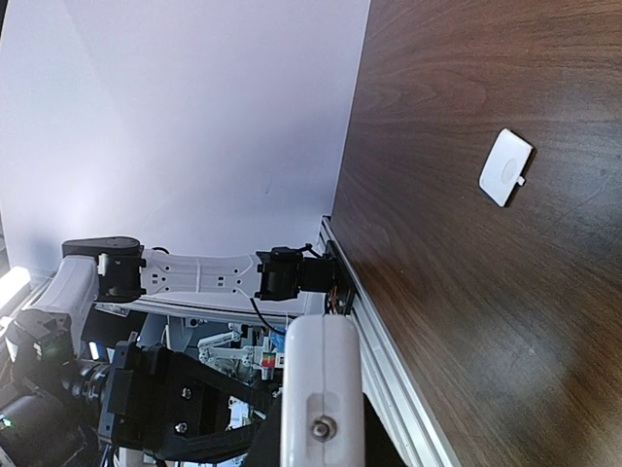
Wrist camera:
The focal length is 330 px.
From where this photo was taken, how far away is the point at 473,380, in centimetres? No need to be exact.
Approx. 21 cm

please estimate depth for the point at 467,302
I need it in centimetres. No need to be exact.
Approx. 24 cm

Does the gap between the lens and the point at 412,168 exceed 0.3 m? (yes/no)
Yes

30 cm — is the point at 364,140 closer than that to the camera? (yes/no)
No

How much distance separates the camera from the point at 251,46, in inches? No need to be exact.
Approx. 24 in

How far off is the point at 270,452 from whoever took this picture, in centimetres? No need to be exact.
Approx. 7 cm

